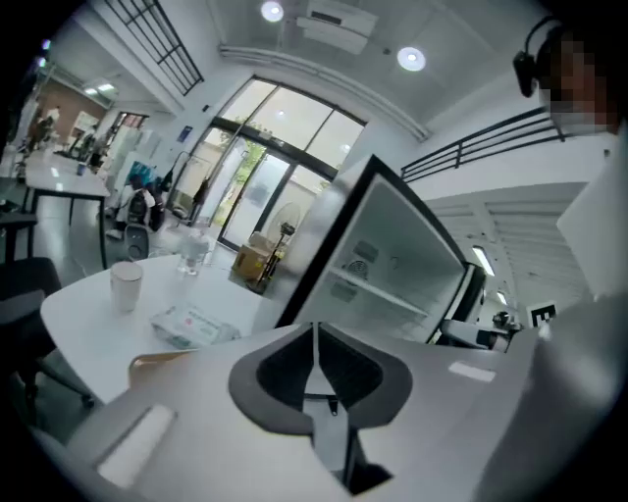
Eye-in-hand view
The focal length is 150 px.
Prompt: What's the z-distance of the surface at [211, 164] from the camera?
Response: 8.9 feet

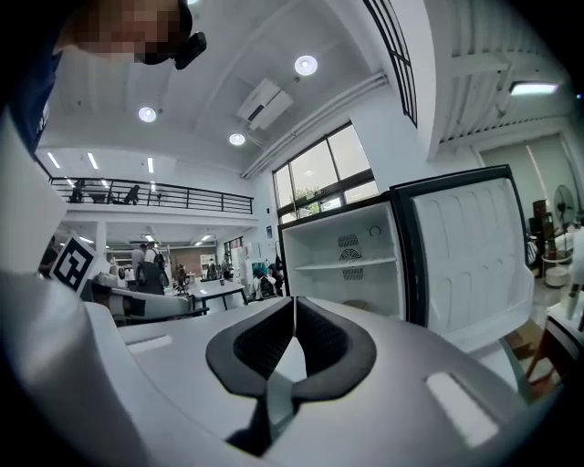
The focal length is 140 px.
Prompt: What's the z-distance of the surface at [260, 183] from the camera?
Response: 17.1 feet

